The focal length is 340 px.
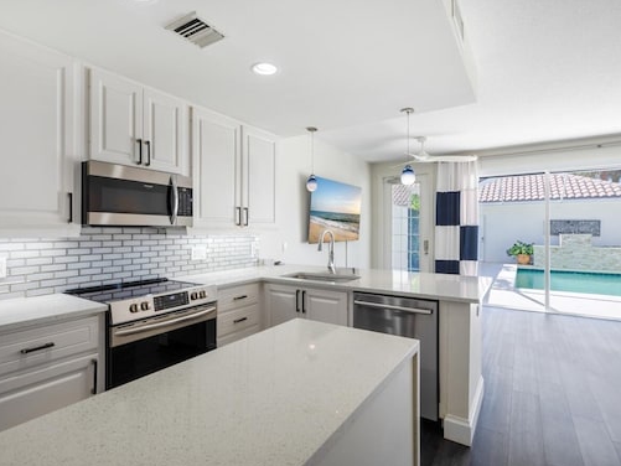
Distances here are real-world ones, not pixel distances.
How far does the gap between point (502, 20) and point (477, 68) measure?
64cm

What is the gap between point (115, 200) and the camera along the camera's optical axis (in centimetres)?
204

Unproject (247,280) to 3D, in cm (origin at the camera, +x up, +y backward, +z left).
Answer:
(-38, -274, 51)

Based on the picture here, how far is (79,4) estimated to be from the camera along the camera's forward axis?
1449 mm

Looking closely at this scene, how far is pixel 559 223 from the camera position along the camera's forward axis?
5361 mm

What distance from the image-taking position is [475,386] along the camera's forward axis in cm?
247

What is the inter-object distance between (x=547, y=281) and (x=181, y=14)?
19.0ft

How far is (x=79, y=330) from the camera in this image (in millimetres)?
1706

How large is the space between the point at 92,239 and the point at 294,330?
65.4 inches

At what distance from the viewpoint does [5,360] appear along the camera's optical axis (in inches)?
57.4

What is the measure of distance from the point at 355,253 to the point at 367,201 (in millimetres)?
1145

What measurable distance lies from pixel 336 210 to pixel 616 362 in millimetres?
3365

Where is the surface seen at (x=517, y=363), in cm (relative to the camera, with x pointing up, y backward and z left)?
(-124, -336, -197)

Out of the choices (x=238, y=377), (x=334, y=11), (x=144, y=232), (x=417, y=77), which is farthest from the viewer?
(x=144, y=232)

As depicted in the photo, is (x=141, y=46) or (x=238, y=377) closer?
(x=238, y=377)

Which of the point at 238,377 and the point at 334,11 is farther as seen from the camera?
the point at 334,11

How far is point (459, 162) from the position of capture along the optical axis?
5442 mm

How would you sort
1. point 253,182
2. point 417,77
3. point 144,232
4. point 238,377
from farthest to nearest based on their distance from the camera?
point 253,182
point 144,232
point 417,77
point 238,377

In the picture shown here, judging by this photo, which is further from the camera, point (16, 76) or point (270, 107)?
point (270, 107)

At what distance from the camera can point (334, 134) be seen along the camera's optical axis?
14.5ft

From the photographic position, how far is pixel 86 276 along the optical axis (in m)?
2.24

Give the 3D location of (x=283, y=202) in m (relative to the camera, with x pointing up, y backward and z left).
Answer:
(0.37, -4.05, 0.33)

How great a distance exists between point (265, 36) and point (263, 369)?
1.54m
